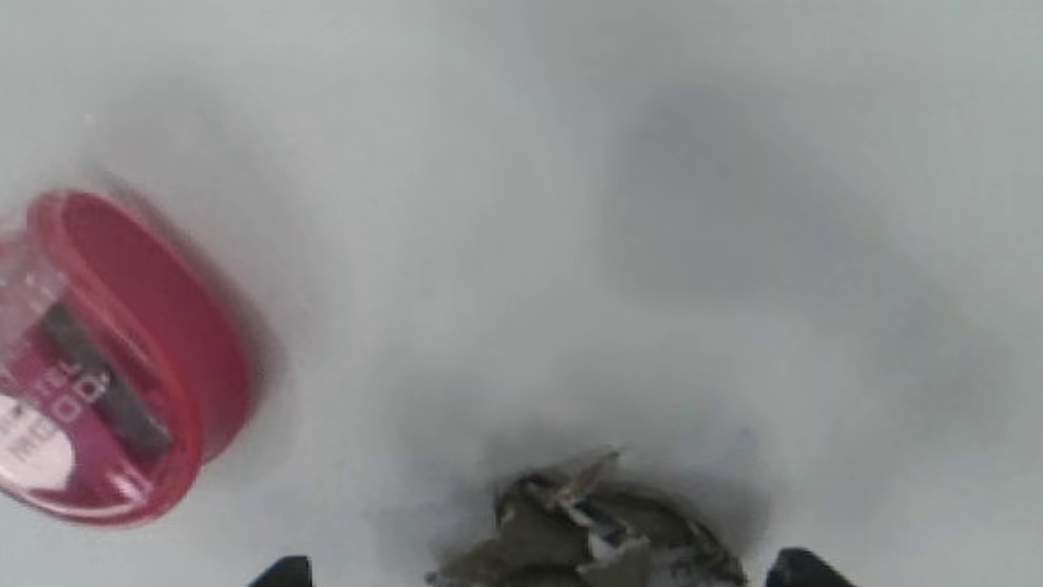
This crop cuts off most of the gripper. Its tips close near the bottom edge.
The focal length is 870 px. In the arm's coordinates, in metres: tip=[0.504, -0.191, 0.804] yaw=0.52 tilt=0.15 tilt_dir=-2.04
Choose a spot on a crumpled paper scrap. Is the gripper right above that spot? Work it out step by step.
Crumpled paper scrap: at (571, 564)
Where the gripper would land: (535, 579)
Gap right in the picture ≈ 0.005 m
Gap up in the picture ≈ 0.002 m
Picture right, in the arm's axes = (cos(yaw), sin(yaw)) = (cos(0.52), sin(0.52)) = (0.868, 0.497)
Picture up, in the arm's axes = (-sin(yaw), cos(yaw)) = (-0.497, 0.868)
Move = gap right * picture right + gap up * picture up = 0.005 * (0.868, 0.497) + 0.002 * (-0.497, 0.868) = (0.003, 0.004) m
New position = tip + move = (0.504, -0.191) + (0.003, 0.004) = (0.507, -0.187) m
Length of the move = sqrt(0.003^2 + 0.004^2) = 0.005 m
Lined up (within 0.02 m)? 0.005 < 0.02, so yes
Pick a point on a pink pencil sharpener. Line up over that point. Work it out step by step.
Pink pencil sharpener: at (97, 368)
Where the gripper would land: (535, 579)
Gap right in the picture ≈ -0.056 m
Gap up in the picture ≈ 0.030 m
Picture right, in the arm's axes = (cos(yaw), sin(yaw)) = (cos(0.52), sin(0.52)) = (0.868, 0.497)
Picture up, in the arm's axes = (-sin(yaw), cos(yaw)) = (-0.497, 0.868)
Move = gap right * picture right + gap up * picture up = -0.056 * (0.868, 0.497) + 0.030 * (-0.497, 0.868) = (-0.064, -0.002) m
New position = tip + move = (0.504, -0.191) + (-0.064, -0.002) = (0.440, -0.193) m
Length of the move = sqrt((-0.064)^2 + (-0.002)^2) = 0.064 m
Lined up to begin with (within 0.02 m)? 0.064 >= 0.02, so no
